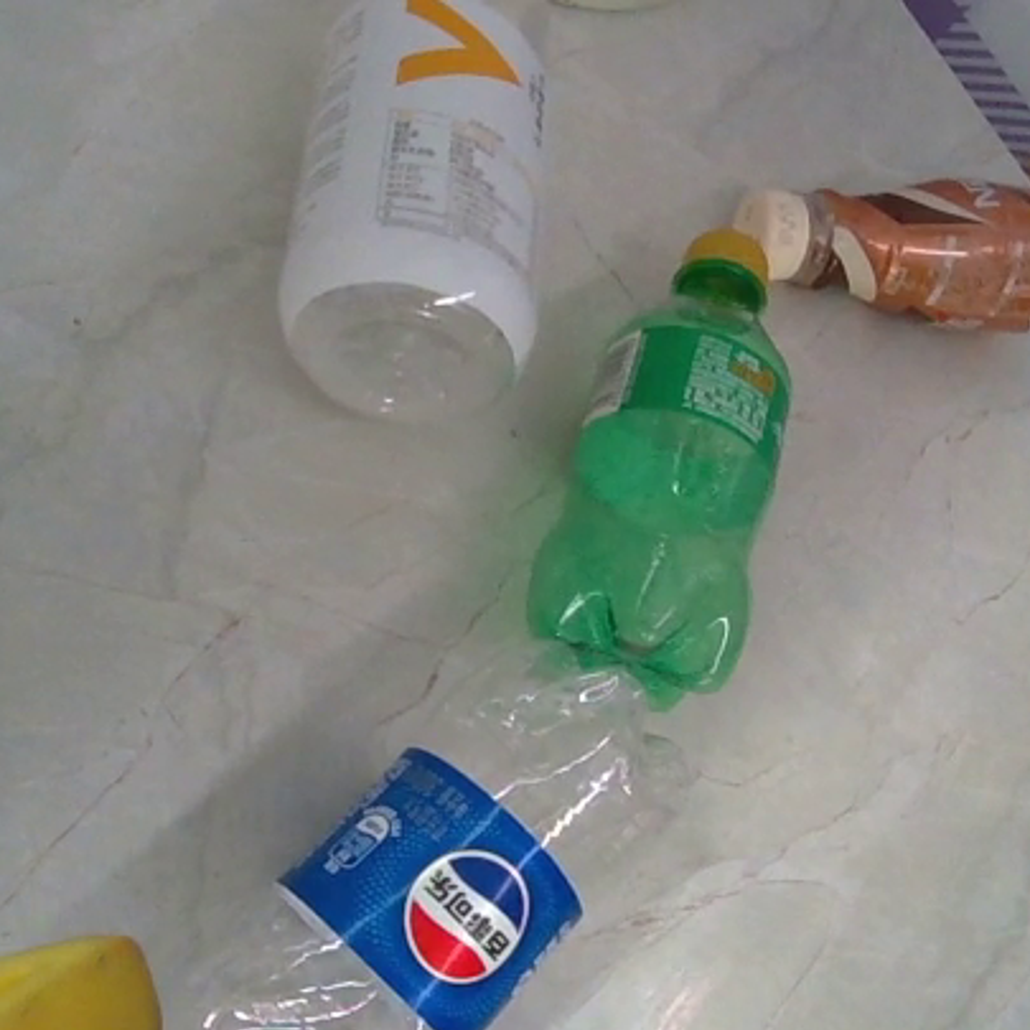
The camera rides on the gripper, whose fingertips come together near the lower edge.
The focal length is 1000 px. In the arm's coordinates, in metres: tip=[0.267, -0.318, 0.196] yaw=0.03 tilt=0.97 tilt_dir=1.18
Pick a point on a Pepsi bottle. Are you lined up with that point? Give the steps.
Pepsi bottle: pixel (420, 916)
Going straight down, the gripper lands at: (318, 1017)
Error right in the picture: about 0.016 m
Error up in the picture: about 0.019 m
Picture right, in the arm's axes = (cos(yaw), sin(yaw)) = (cos(0.03), sin(0.03)) = (1.000, 0.030)
Picture up, in the arm's axes = (-sin(yaw), cos(yaw)) = (-0.030, 1.000)
Move = error right * picture right + error up * picture up = 0.016 * (1.000, 0.030) + 0.019 * (-0.030, 1.000) = (0.015, 0.019) m
Target = tip + move = (0.267, -0.318) + (0.015, 0.019) = (0.282, -0.299) m
Distance to move = sqrt(0.015^2 + 0.019^2) = 0.024 m
Lined up (within 0.02 m)? 0.024 >= 0.02, so no
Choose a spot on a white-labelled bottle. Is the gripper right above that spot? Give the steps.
White-labelled bottle: pixel (420, 179)
Going straight down, the gripper lands at: (318, 1017)
Error right in the picture: about -0.005 m (measured parallel to the ground, though from here the point appears right of the landing spot)
Error up in the picture: about 0.187 m
Picture right, in the arm's axes = (cos(yaw), sin(yaw)) = (cos(0.03), sin(0.03)) = (1.000, 0.030)
Picture up, in the arm's axes = (-sin(yaw), cos(yaw)) = (-0.030, 1.000)
Move = error right * picture right + error up * picture up = -0.005 * (1.000, 0.030) + 0.187 * (-0.030, 1.000) = (-0.011, 0.187) m
Target = tip + move = (0.267, -0.318) + (-0.011, 0.187) = (0.256, -0.131) m
Distance to move = sqrt((-0.011)^2 + 0.187^2) = 0.187 m
Lined up (within 0.02 m)? 0.187 >= 0.02, so no
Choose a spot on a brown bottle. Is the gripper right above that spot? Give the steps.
Brown bottle: pixel (942, 250)
Going straight down, the gripper lands at: (318, 1017)
Error right in the picture: about 0.201 m
Error up in the picture: about 0.276 m
Picture right, in the arm's axes = (cos(yaw), sin(yaw)) = (cos(0.03), sin(0.03)) = (1.000, 0.030)
Picture up, in the arm's axes = (-sin(yaw), cos(yaw)) = (-0.030, 1.000)
Move = error right * picture right + error up * picture up = 0.201 * (1.000, 0.030) + 0.276 * (-0.030, 1.000) = (0.193, 0.282) m
Target = tip + move = (0.267, -0.318) + (0.193, 0.282) = (0.460, -0.036) m
Distance to move = sqrt(0.193^2 + 0.282^2) = 0.342 m
Lined up (within 0.02 m)? 0.342 >= 0.02, so no
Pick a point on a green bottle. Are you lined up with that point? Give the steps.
Green bottle: pixel (662, 484)
Going straight down, the gripper lands at: (318, 1017)
Error right in the picture: about 0.072 m
Error up in the picture: about 0.134 m
Picture right, in the arm's axes = (cos(yaw), sin(yaw)) = (cos(0.03), sin(0.03)) = (1.000, 0.030)
Picture up, in the arm's axes = (-sin(yaw), cos(yaw)) = (-0.030, 1.000)
Move = error right * picture right + error up * picture up = 0.072 * (1.000, 0.030) + 0.134 * (-0.030, 1.000) = (0.068, 0.136) m
Target = tip + move = (0.267, -0.318) + (0.068, 0.136) = (0.335, -0.182) m
Distance to move = sqrt(0.068^2 + 0.136^2) = 0.152 m
Lined up (within 0.02 m)? 0.152 >= 0.02, so no
